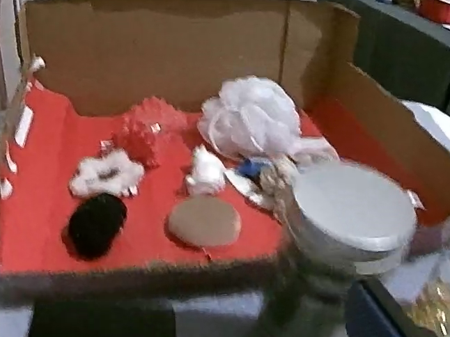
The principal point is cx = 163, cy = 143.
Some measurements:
How is the silver lid positioned relative to the camera? Give its x, y, z in millimetres, where the axes are x right, y forward, z up.
(63, 151, -36)
